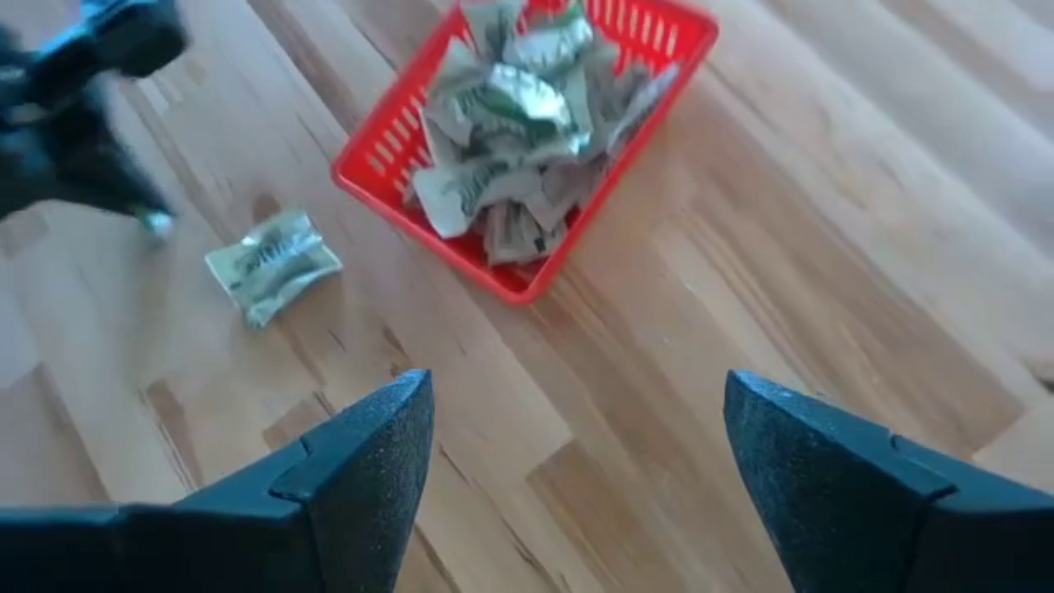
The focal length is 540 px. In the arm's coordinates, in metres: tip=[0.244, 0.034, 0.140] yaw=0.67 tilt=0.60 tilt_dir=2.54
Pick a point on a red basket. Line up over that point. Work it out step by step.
Red basket: at (664, 33)
Spot straight below the gripper: (625, 401)
Offset right in the picture ≈ 0.026 m
Offset up in the picture ≈ 0.168 m
Picture right, in the arm's axes = (cos(yaw), sin(yaw)) = (cos(0.67), sin(0.67)) = (0.784, 0.621)
Picture up, in the arm's axes = (-sin(yaw), cos(yaw)) = (-0.621, 0.784)
Move = offset right × picture right + offset up × picture up = 0.026 × (0.784, 0.621) + 0.168 × (-0.621, 0.784) = (-0.084, 0.148) m
New position = tip + move = (0.244, 0.034) + (-0.084, 0.148) = (0.160, 0.182) m
Distance to move = √((-0.084)² + 0.148²) = 0.170 m
Lined up before the move (within 0.02 m)? 0.170 ≥ 0.02, so no
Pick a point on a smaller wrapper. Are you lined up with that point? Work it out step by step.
Smaller wrapper: at (265, 269)
Spot straight below the gripper: (625, 401)
Offset right in the picture ≈ -0.193 m
Offset up in the picture ≈ 0.072 m
Picture right, in the arm's axes = (cos(yaw), sin(yaw)) = (cos(0.67), sin(0.67)) = (0.784, 0.621)
Picture up, in the arm's axes = (-sin(yaw), cos(yaw)) = (-0.621, 0.784)
Move = offset right × picture right + offset up × picture up = -0.193 × (0.784, 0.621) + 0.072 × (-0.621, 0.784) = (-0.196, -0.063) m
New position = tip + move = (0.244, 0.034) + (-0.196, -0.063) = (0.048, -0.029) m
Distance to move = √((-0.196)² + (-0.063)²) = 0.206 m
Lined up (within 0.02 m)? 0.206 ≥ 0.02, so no
